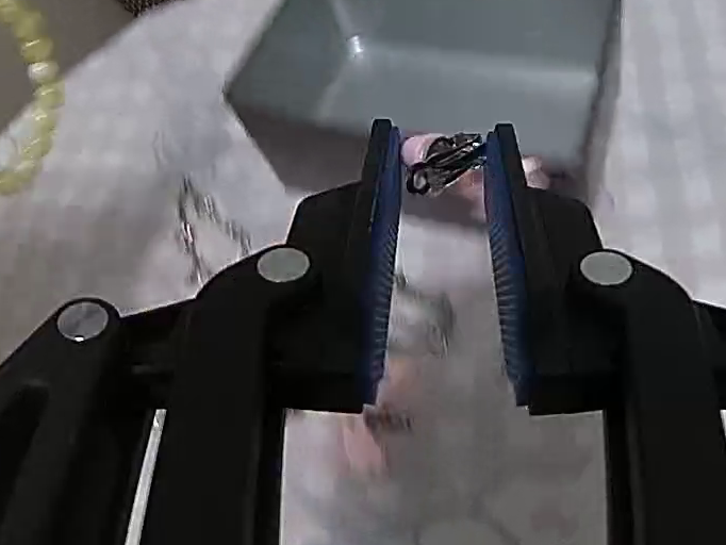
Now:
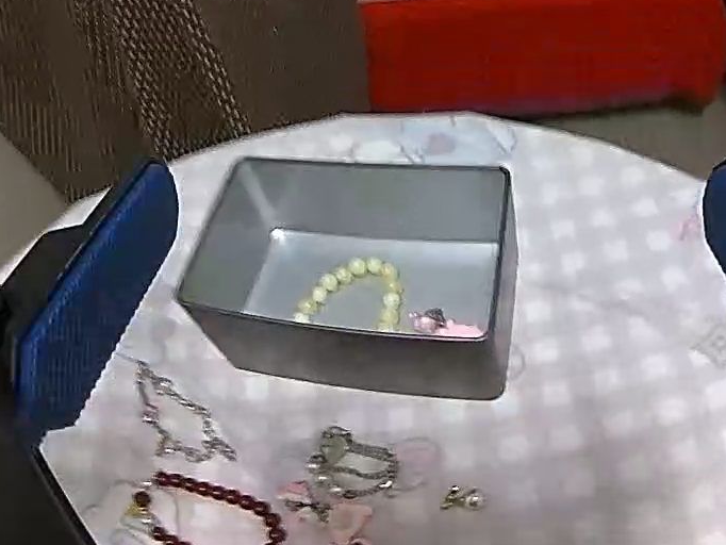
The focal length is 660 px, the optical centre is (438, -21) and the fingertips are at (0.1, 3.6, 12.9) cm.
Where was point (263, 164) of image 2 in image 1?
out of view
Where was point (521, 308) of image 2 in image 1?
[617, 145]
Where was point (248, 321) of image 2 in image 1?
[309, 134]
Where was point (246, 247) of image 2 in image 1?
[316, 52]
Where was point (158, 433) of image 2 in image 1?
[191, 260]
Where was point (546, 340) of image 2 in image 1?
[642, 186]
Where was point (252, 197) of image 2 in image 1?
out of view
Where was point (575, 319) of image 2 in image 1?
[676, 166]
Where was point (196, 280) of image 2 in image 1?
[253, 75]
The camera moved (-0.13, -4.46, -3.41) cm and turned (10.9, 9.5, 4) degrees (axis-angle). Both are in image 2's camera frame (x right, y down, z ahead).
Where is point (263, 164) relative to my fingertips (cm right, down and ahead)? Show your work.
In image 1: out of view, so can't triangulate
Depth by eye ~ 32.0 cm
Right of the camera ~ -9.0 cm
Down from the camera ~ 9.5 cm
Offset = (right, down, depth) - fingertips = (-9.0, 9.5, 32.0) - (0.1, 3.6, 12.9) = (-9.1, 5.9, 19.1) cm
Between the fingers? no
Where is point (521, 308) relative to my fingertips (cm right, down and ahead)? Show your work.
In image 1: (617, 145)
Lens distortion: too large to triangulate
Depth by eye ~ 29.9 cm
Right of the camera ~ 4.1 cm
Down from the camera ~ 16.5 cm
Offset = (right, down, depth) - fingertips = (4.1, 16.5, 29.9) - (0.1, 3.6, 12.9) = (4.0, 12.9, 17.0) cm
Between the fingers? no
